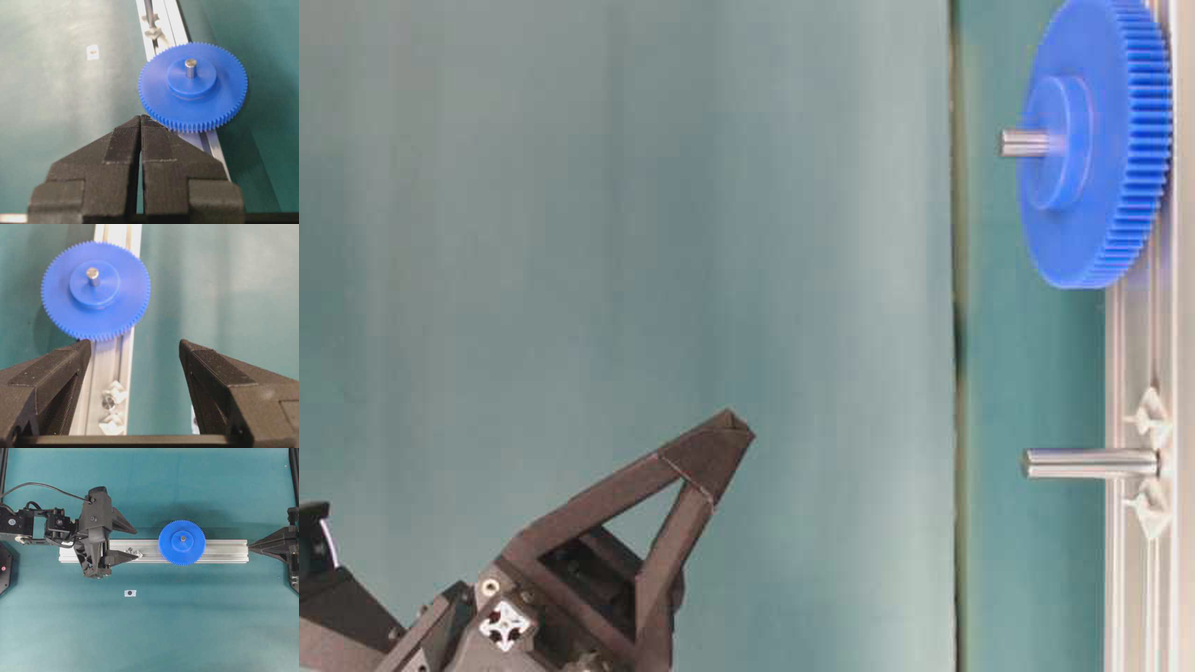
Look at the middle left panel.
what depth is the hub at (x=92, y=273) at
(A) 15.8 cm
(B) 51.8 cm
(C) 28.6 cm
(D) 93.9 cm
(C)
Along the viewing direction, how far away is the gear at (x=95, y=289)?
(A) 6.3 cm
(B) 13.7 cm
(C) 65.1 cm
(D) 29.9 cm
(D)
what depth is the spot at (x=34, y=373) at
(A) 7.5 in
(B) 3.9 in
(B)
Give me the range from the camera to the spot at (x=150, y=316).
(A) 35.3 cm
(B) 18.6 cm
(A)
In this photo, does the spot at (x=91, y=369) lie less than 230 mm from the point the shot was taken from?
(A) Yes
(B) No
(B)
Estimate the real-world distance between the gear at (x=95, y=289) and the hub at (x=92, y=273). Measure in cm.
1.9 cm
